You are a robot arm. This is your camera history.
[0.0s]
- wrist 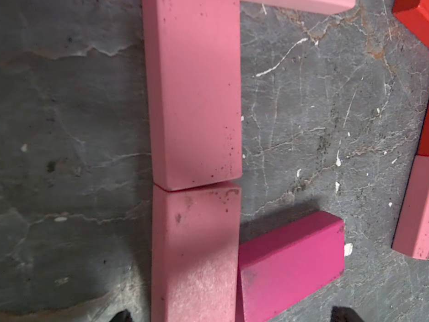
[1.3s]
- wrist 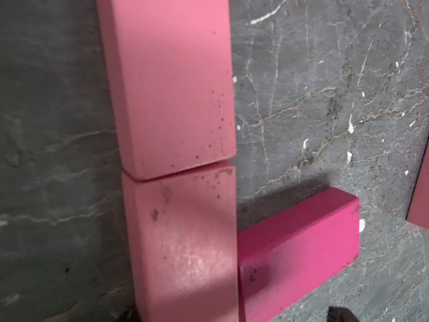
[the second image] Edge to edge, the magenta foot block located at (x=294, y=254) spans 3.3 cm.
